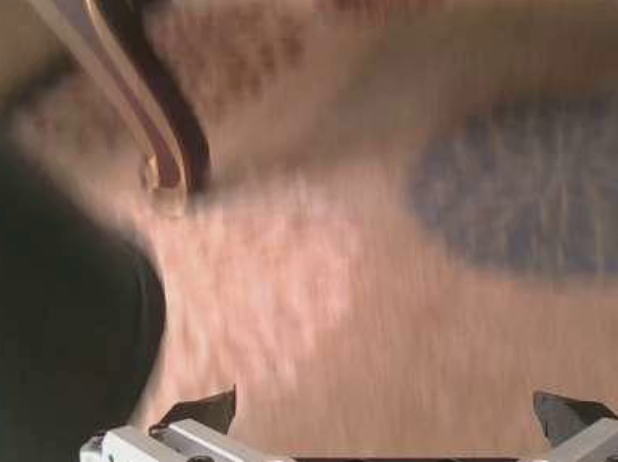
Out of the point at x=545, y=191 and the point at x=405, y=419, which one is the farther away?
point at x=545, y=191
does the point at x=426, y=318 sit closer to the lens than the point at x=199, y=203 does
Yep
the depth at the point at x=428, y=437 (centimetres)? No need to be exact. Just the number.
53
